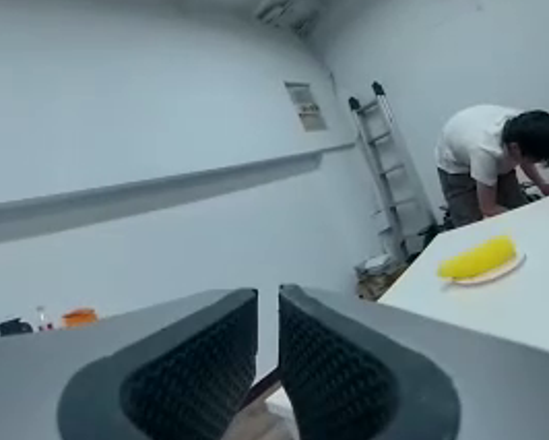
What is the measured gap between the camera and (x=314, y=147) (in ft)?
9.412

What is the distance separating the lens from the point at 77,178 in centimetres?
146.0

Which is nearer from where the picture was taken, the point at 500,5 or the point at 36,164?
the point at 36,164

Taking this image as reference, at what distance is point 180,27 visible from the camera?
212.5 centimetres

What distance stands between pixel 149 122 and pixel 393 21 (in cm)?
272.0

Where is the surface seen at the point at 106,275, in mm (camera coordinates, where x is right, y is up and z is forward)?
(-860, -323, 1543)

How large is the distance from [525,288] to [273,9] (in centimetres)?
330.4

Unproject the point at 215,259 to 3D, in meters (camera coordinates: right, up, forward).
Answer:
(-0.370, -0.256, 2.014)

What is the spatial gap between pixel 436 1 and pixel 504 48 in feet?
2.727

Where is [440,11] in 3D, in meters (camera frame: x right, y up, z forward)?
(1.708, 1.954, 2.414)

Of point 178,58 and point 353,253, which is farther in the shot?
point 353,253

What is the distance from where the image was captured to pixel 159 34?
6.474ft

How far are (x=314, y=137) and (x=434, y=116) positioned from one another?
125.3 centimetres

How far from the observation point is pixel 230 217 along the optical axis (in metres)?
2.149

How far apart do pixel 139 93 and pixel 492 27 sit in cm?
310.9

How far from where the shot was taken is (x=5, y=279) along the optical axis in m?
1.207

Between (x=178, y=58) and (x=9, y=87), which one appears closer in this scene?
(x=9, y=87)

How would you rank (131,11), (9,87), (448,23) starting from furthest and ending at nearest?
(448,23)
(131,11)
(9,87)

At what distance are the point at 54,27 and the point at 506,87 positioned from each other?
12.047 ft

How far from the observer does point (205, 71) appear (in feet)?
7.220

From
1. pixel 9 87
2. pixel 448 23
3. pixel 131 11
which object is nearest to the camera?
pixel 9 87

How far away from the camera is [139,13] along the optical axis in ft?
6.183

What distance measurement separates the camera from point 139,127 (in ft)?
5.736
